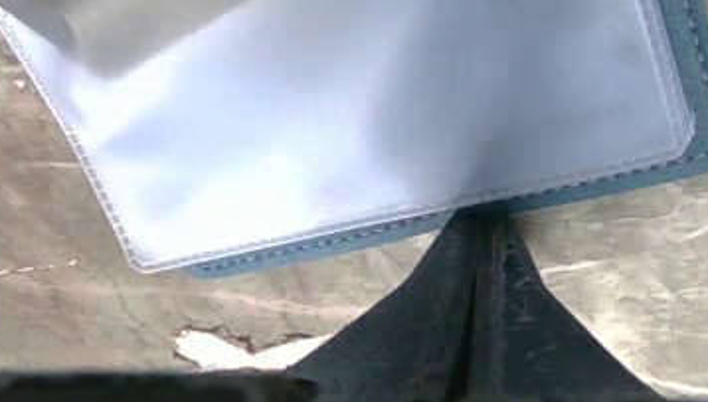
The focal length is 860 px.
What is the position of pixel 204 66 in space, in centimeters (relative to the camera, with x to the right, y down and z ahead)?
(-2.2, -2.1, 13.6)

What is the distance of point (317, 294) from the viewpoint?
0.561 feet

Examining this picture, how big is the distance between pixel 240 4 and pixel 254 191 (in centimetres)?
3.1

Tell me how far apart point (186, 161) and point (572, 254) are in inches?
2.64

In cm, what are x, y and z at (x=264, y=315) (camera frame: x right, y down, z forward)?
(-1.7, 2.2, 17.8)

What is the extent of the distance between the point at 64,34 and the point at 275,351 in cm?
7.7

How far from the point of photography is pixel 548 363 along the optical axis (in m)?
0.081

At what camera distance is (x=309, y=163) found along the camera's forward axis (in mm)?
138

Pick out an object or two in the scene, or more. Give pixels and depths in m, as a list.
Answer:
- teal-blue card holder [687, 46]: 0.116 m

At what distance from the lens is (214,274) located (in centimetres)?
17.4

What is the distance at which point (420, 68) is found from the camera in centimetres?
12.5

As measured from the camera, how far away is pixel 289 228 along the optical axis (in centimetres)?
14.6

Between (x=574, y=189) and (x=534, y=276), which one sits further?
(x=574, y=189)

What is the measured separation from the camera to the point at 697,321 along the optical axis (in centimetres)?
15.2

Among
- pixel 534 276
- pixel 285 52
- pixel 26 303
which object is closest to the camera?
pixel 534 276

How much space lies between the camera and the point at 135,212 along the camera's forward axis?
15.3 centimetres

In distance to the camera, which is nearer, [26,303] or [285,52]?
[285,52]

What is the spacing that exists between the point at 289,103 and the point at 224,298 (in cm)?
5.7
